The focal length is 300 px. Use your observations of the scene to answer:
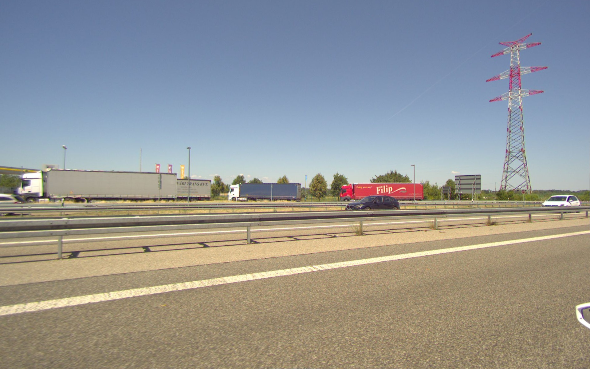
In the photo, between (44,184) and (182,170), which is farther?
(182,170)

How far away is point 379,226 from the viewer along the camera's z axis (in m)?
11.9

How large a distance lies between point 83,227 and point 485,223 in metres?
14.8

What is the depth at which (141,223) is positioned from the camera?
21.3 ft

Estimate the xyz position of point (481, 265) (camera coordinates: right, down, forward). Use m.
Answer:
(3.65, 1.50, 5.97)

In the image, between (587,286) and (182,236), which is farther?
(182,236)

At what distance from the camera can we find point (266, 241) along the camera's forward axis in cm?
786

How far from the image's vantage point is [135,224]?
21.2 ft

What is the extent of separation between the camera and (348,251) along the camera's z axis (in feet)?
22.7

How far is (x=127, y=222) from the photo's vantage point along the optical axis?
6373mm

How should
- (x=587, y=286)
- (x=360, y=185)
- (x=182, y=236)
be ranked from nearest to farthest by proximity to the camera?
(x=587, y=286) < (x=182, y=236) < (x=360, y=185)

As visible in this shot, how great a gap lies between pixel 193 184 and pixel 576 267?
2091 inches

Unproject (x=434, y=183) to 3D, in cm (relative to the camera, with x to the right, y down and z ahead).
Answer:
(3298, -76, 7295)

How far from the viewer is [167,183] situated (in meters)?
39.2

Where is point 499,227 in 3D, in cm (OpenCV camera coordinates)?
(818, 157, 1225)

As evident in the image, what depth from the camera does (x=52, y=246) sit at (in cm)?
685

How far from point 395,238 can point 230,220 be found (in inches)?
186

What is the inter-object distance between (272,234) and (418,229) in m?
5.53

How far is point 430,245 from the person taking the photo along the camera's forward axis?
306 inches

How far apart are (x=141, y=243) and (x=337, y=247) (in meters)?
4.83

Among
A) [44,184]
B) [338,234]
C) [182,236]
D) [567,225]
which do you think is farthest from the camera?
[44,184]

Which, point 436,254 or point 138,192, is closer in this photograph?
point 436,254

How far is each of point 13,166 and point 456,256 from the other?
7780 centimetres
